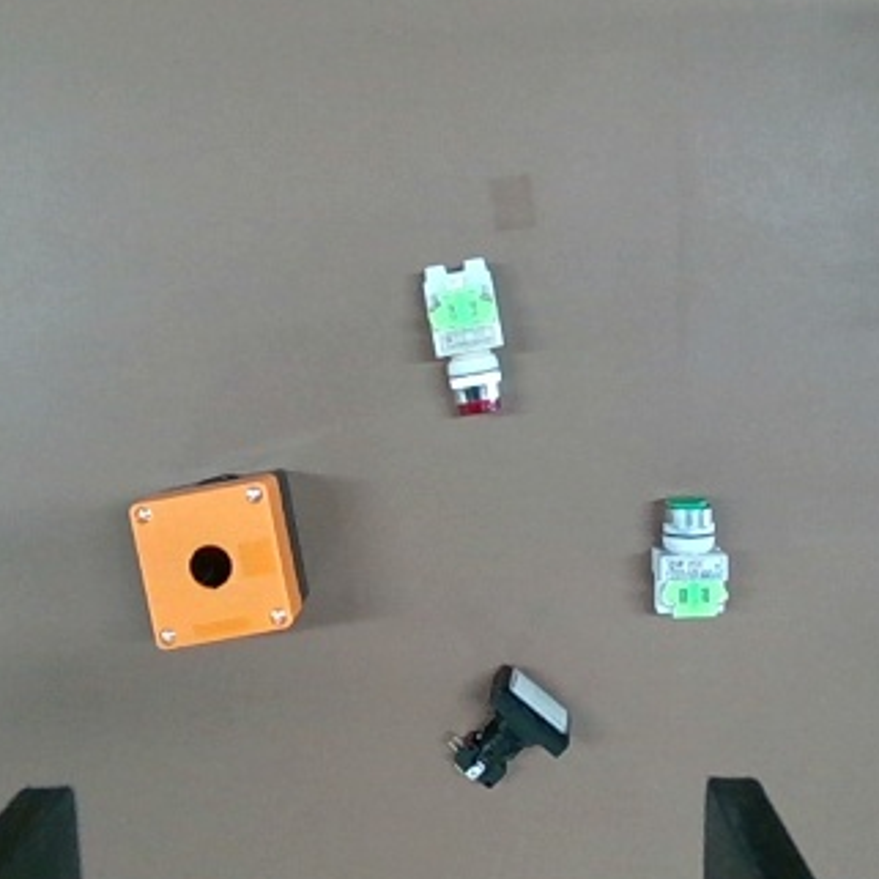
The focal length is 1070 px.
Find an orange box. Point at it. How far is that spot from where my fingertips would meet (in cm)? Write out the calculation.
Where the fingertips would meet: pixel (399, 807), depth ≈ 16.4 cm
Orange box: pixel (217, 543), depth ≈ 53.7 cm
Forward = object depth − fingertip depth = 53.7 − 16.4 = 37.3 cm
Right of the fingertips ≈ -11.5 cm
Down from the fingertips ≈ 0.7 cm
Distance = √(forward² + right² + down²) = √(37.3² + (-11.5)² + 0.7²) = 39.0 cm
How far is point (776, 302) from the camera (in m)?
0.59
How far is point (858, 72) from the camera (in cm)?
58.8
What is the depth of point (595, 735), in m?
0.61
